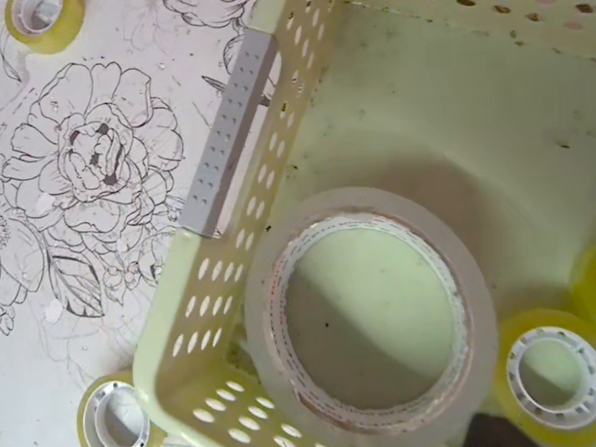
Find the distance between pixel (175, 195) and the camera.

30.6 cm

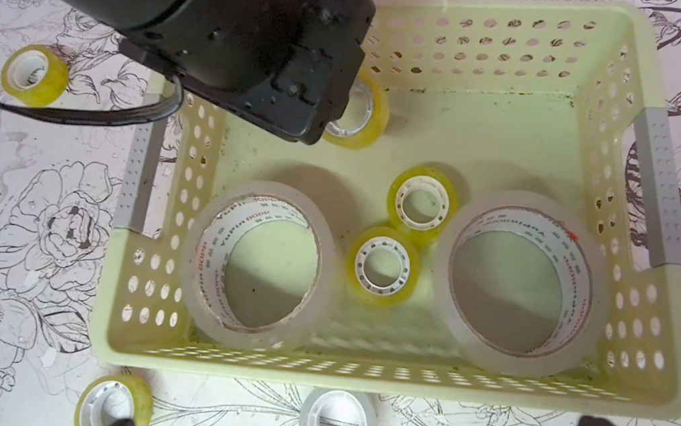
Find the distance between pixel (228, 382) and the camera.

31.0 cm

